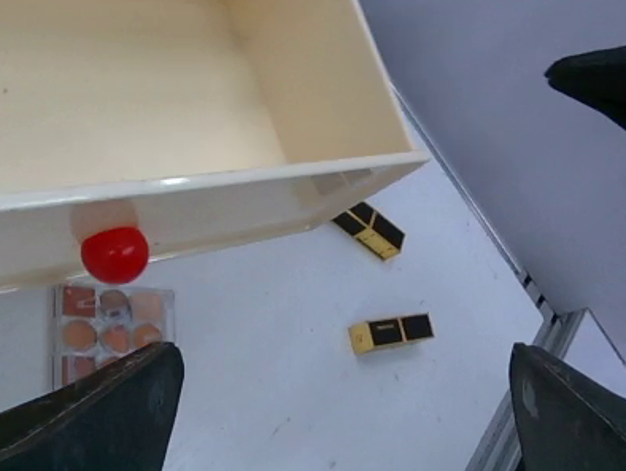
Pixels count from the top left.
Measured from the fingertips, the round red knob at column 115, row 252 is 77 mm away.
